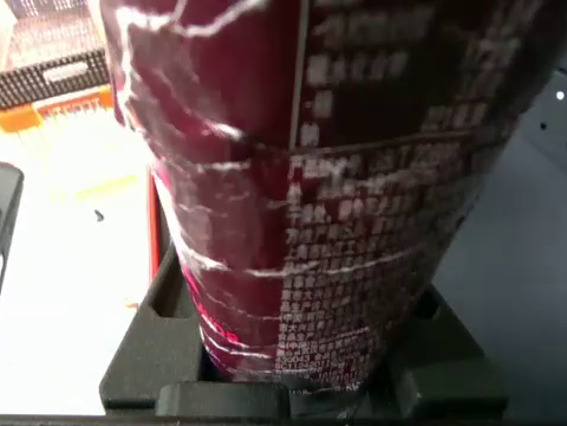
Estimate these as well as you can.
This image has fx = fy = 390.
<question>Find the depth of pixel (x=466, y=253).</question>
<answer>277 millimetres</answer>
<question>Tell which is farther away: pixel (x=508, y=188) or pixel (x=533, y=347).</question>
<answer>Pixel (x=508, y=188)</answer>
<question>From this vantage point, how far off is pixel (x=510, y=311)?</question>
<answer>245 millimetres</answer>
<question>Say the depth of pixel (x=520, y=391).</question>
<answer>212 millimetres</answer>
